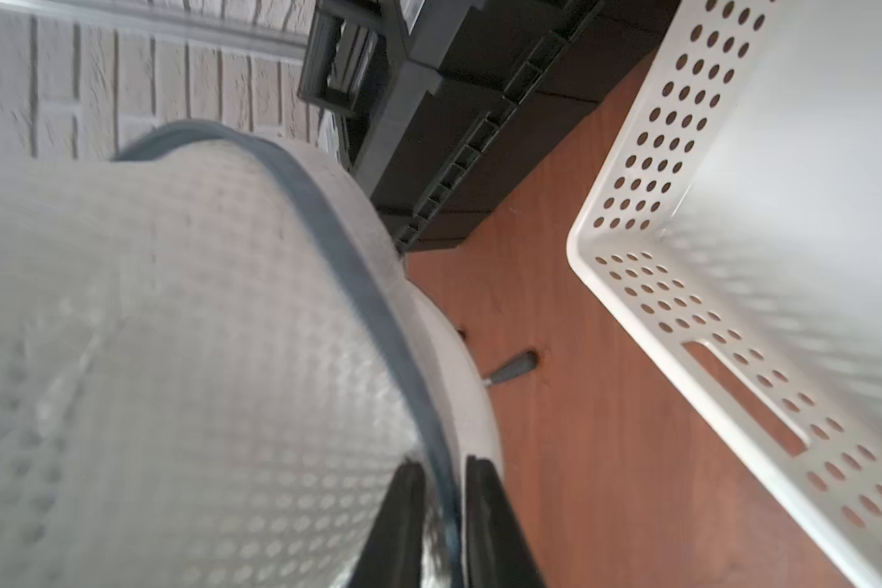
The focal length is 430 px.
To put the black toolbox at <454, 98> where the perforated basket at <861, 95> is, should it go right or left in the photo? right
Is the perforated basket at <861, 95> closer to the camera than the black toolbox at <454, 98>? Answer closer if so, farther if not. closer
